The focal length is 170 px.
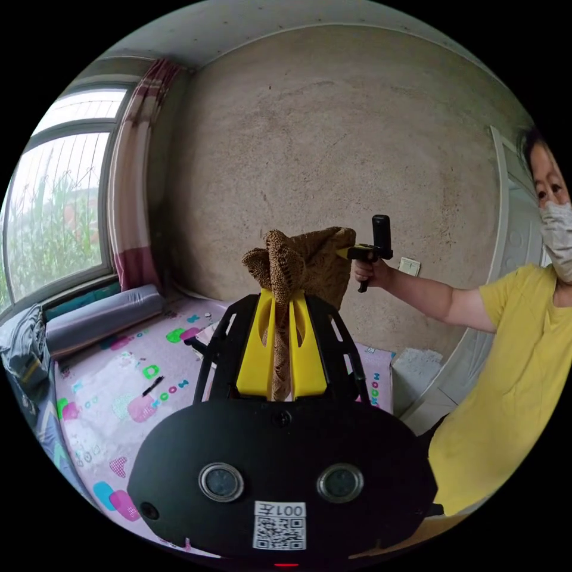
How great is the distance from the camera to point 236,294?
1.362m

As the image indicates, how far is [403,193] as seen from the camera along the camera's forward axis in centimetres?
65.1

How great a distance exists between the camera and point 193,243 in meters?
1.403

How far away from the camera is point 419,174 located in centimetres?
56.7

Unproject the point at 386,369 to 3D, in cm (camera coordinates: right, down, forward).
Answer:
(65.5, 51.0, 93.5)

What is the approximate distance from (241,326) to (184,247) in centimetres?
179.0

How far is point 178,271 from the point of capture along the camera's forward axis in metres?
1.637

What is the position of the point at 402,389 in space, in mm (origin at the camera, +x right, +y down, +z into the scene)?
(915, 783, 1026)

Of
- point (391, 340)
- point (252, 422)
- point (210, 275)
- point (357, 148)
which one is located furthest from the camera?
point (210, 275)

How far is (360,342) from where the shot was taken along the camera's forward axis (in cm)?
104.3

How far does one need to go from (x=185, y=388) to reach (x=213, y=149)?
171.2 centimetres

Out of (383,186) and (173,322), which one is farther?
(173,322)

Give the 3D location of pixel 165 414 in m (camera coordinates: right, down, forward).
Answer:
(-0.570, 0.565, 0.523)

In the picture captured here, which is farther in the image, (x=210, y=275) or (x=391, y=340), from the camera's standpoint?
(x=210, y=275)

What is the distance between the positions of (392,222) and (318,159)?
1.769 ft

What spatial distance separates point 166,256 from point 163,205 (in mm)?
599

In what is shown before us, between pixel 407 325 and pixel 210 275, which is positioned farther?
pixel 210 275

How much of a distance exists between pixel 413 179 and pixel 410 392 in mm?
1494

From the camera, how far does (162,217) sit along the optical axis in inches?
59.43

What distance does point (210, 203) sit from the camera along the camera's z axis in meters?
1.187

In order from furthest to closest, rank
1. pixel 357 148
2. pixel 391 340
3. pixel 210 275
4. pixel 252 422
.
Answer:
pixel 210 275
pixel 391 340
pixel 357 148
pixel 252 422

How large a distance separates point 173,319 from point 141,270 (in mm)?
560

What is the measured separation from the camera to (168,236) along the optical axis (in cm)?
154.6
